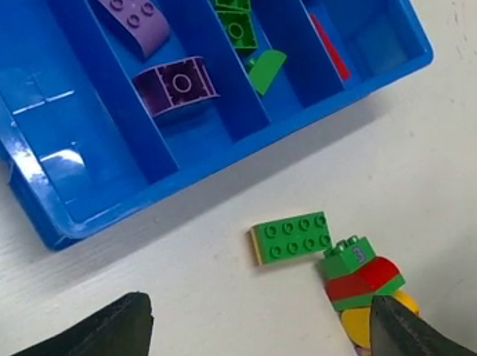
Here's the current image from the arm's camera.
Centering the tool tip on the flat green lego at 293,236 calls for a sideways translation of 0.7 inches to the right.
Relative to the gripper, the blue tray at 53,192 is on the left.
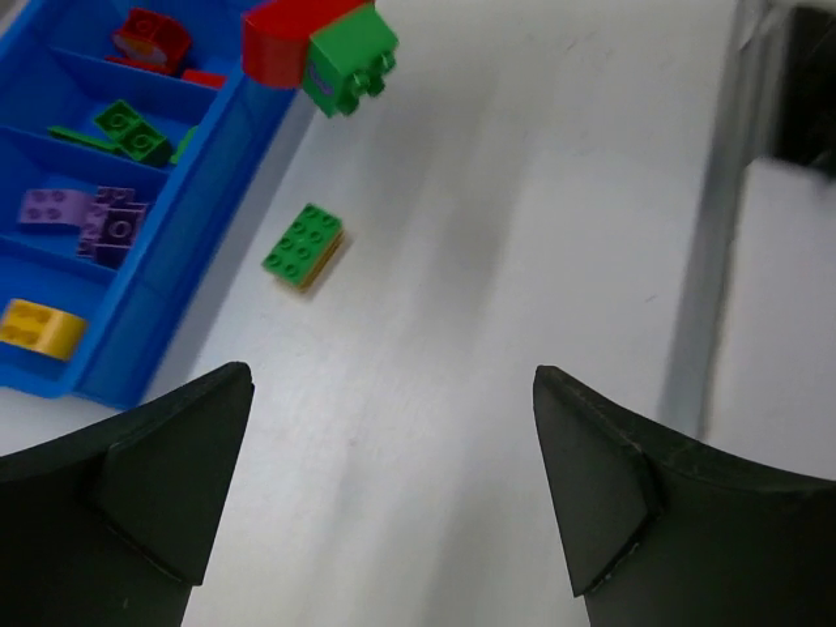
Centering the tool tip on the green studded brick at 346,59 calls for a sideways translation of 0.8 inches to the left.
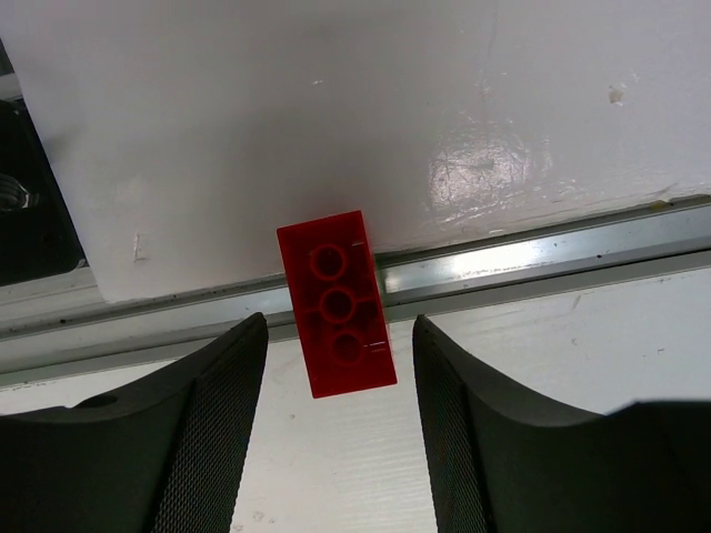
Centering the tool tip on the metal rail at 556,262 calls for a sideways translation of 3.5 inches to the right.
